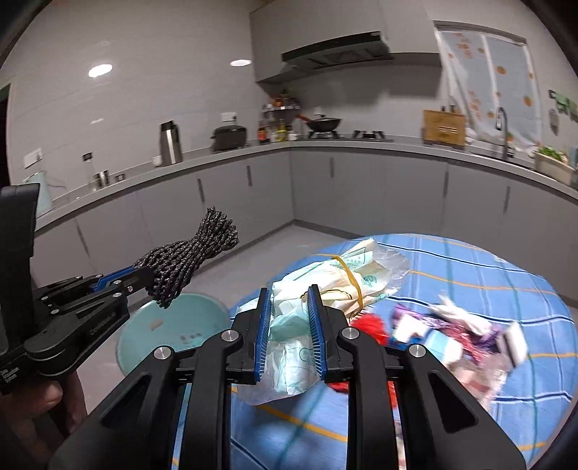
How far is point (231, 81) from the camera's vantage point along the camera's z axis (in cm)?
171.6

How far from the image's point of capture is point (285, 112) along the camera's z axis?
2149 millimetres

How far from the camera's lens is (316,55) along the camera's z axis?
136.1 centimetres

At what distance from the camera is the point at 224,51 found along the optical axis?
1527 millimetres

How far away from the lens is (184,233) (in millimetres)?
1266

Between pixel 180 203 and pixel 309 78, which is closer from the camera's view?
pixel 180 203

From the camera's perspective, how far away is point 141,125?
4.208 ft

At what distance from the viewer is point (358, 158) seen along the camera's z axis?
1401mm

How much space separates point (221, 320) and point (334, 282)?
0.31 m

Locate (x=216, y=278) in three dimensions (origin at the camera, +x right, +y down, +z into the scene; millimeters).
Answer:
(-472, 280, 1445)

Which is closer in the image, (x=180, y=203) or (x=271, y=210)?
(x=180, y=203)

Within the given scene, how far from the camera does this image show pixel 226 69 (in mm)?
1632

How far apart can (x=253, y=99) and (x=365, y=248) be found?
234.0 cm

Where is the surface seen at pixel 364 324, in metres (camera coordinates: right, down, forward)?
(0.098, 0.110, 0.253)

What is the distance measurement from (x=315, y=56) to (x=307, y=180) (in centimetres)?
111.0

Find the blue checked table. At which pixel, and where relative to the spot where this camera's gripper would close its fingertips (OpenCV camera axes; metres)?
(469,275), offset (0.370, 0.041, 0.203)

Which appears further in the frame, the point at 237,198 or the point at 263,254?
the point at 263,254

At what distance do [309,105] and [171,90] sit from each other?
1364mm

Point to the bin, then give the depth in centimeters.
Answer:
[169,333], 39.7 centimeters
